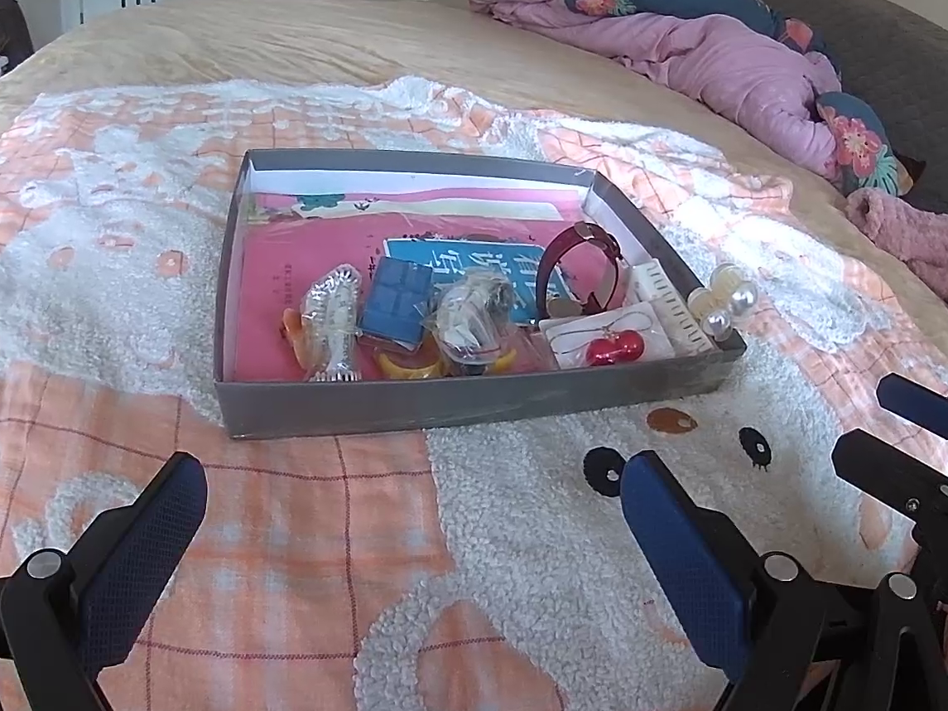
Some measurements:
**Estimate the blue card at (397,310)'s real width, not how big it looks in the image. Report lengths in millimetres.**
~31 millimetres

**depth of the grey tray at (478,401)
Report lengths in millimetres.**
~233 millimetres

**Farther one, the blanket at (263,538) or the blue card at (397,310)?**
The blue card

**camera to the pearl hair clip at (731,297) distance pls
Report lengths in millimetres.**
~265 millimetres

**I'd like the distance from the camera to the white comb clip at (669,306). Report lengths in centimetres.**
~28.4 centimetres

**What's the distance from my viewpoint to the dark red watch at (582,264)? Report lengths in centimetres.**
~37.0 centimetres

